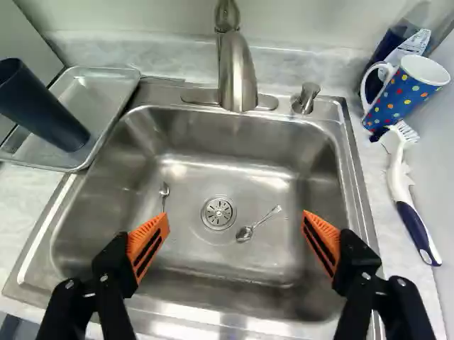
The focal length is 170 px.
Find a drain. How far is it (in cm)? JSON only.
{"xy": [218, 212], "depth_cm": 52.5}
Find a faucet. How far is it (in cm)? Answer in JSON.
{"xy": [237, 74], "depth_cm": 19.3}
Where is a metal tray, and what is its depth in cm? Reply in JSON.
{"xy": [106, 127], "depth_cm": 38.8}
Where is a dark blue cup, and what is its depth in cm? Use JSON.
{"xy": [42, 108], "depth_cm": 26.1}
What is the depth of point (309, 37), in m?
0.393
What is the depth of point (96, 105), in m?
0.431
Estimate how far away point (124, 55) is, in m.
0.458
